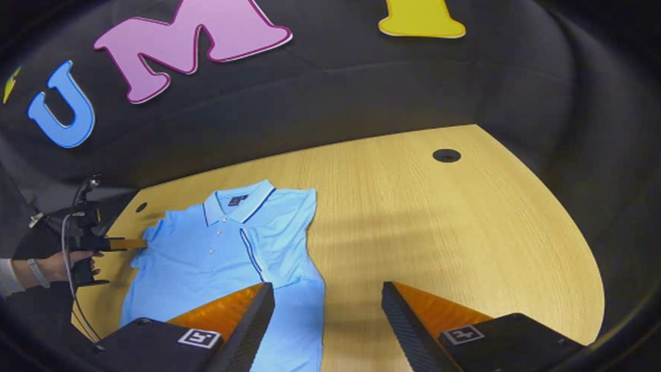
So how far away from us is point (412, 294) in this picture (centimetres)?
Maybe 11.5 cm.
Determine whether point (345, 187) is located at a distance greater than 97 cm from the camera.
no
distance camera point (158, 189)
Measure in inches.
Depth: 24.7 in.
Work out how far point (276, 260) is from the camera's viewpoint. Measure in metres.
It's roughly 0.321 m from the lens.
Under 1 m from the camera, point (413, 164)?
yes
